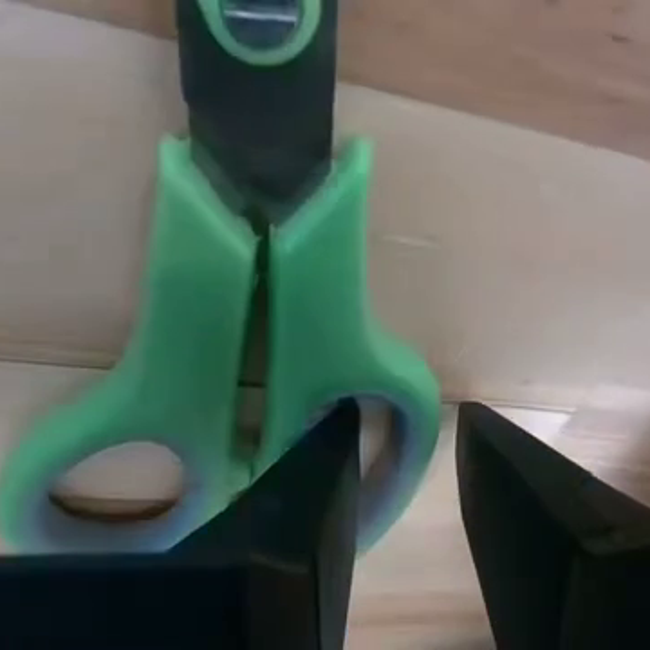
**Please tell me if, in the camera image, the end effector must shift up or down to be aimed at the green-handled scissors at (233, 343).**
up

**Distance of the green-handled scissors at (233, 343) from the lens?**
86 millimeters

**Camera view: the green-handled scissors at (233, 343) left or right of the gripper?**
left

